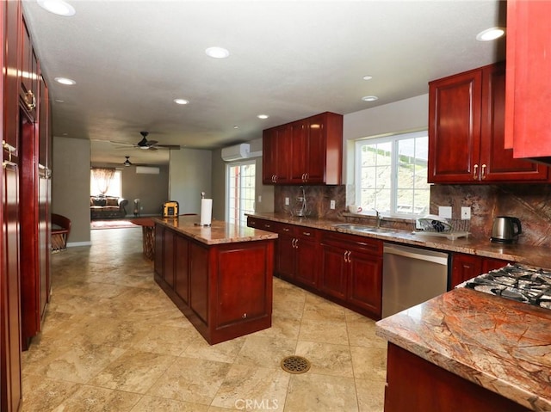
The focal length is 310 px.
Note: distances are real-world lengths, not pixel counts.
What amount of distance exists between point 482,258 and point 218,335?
2.14m

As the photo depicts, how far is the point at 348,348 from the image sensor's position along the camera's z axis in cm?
251

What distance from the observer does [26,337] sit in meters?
2.37

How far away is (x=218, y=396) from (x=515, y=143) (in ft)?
6.68

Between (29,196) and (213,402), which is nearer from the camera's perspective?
(213,402)

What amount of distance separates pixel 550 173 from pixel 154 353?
3227 millimetres

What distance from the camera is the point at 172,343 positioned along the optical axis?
8.38 feet

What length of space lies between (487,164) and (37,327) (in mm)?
3866

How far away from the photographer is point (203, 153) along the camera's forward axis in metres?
8.08

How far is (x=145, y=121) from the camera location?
4.76m

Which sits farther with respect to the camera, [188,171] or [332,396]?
[188,171]

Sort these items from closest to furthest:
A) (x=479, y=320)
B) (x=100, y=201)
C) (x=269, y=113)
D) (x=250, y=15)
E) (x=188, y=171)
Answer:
1. (x=479, y=320)
2. (x=250, y=15)
3. (x=269, y=113)
4. (x=188, y=171)
5. (x=100, y=201)

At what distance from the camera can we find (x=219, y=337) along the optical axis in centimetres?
258

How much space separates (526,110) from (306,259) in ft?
11.2

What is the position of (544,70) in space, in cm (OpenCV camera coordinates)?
(52, -26, 59)

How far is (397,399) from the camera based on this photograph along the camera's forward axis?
3.03 ft

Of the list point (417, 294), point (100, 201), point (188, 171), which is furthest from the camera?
point (100, 201)

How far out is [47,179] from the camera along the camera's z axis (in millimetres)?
3086

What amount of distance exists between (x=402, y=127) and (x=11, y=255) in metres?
3.53

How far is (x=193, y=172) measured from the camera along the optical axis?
26.1 feet

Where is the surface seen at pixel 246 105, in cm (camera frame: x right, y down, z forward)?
(-35, -123, 375)

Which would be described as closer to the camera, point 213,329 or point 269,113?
point 213,329

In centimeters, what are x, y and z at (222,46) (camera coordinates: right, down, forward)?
(-38, -116, 222)
